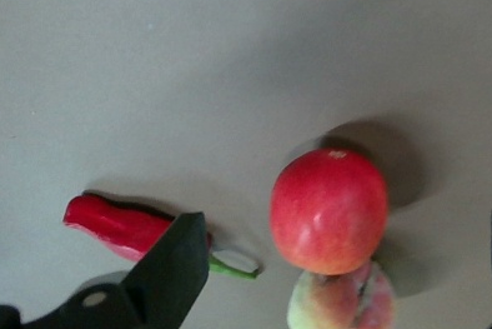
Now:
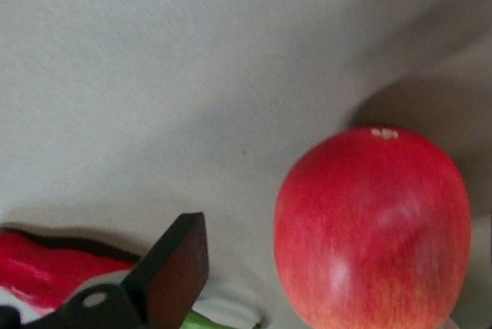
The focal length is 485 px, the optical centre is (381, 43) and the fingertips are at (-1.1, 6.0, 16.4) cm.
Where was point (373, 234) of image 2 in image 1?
[324, 211]
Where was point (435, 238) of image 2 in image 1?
[358, 215]
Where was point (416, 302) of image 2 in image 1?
[344, 248]
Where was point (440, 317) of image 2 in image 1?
[359, 258]
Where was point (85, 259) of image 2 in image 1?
[145, 217]
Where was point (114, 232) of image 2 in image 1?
[163, 201]
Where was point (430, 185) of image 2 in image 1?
[359, 186]
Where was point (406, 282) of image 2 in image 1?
[339, 237]
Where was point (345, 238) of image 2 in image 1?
[308, 212]
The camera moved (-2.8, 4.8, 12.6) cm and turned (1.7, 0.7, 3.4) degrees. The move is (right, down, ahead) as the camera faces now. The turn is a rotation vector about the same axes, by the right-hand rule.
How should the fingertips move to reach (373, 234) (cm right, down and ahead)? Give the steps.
Match in image 1: (324, 211)
Lens distortion: small
With the camera's turn undone = (324, 211) rotated by (-1.7, -0.7, -3.4) degrees = (328, 231)
Disparity in x = 328 - 373 = -45 px
Pixels from centre = 328 - 381 = -53 px
Depth = (focal length * move right - pixels from centre * move ahead) / disparity = (485 * (-2.8) - (-53) * 12.6) / (-45) = (-1358 - (-667.8)) / (-45) = -690.2 / (-45) = 15.3 cm
Right of the camera = (x - centre x) * depth / focal length = (373 - 381) * 15.3 / 485 = -0.3 cm
Down from the camera = (y - centre y) * depth / focal length = (234 - 43) * 15.3 / 485 = 6.0 cm
From the fingertips = (right, down, depth) - fingertips = (-0.3, 6.0, 15.3) - (-1.1, 6.0, 16.4) = (0.8, 0.0, -1.1) cm
Between the fingers? yes
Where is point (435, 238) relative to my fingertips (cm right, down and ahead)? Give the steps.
Match in image 1: (358, 215)
Lens distortion: small
With the camera's turn undone = (358, 215) rotated by (-1.7, -0.7, -3.4) degrees = (363, 233)
Disparity in x = 363 - 435 = -72 px
Pixels from centre = 363 - 381 = -18 px
Depth = (focal length * move right - pixels from centre * move ahead) / disparity = (485 * (-2.8) - (-18) * 12.6) / (-72) = (-1358 - (-226.8)) / (-72) = -1131.2 / (-72) = 15.7 cm
Right of the camera = (x - centre x) * depth / focal length = (435 - 381) * 15.7 / 485 = 1.7 cm
Down from the camera = (y - centre y) * depth / focal length = (238 - 43) * 15.7 / 485 = 6.3 cm
From the fingertips = (right, down, depth) - fingertips = (1.7, 6.3, 15.7) - (-1.1, 6.0, 16.4) = (2.8, 0.3, -0.7) cm
Between the fingers? maybe
